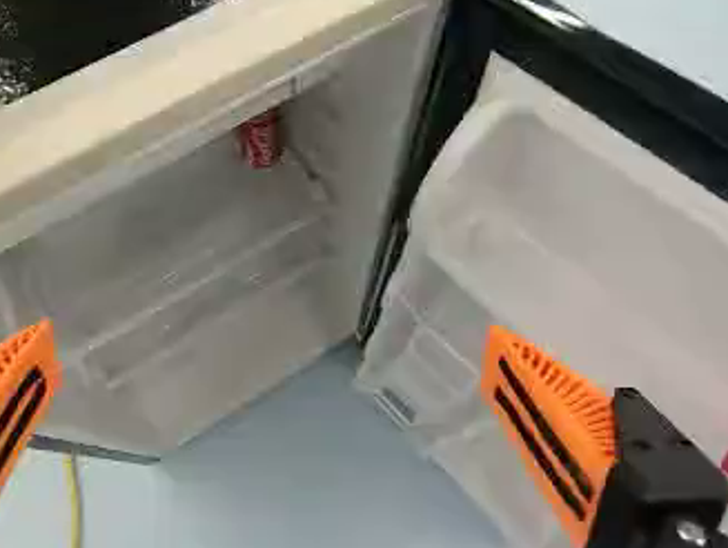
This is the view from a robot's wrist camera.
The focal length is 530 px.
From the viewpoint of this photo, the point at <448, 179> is 34.3 cm away.
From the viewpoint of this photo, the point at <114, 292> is 59.7 cm away.
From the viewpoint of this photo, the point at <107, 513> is 89.3 cm away.
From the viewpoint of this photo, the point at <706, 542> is 12.0 cm away.
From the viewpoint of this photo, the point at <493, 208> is 40.8 cm away.
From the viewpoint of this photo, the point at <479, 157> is 34.2 cm away.
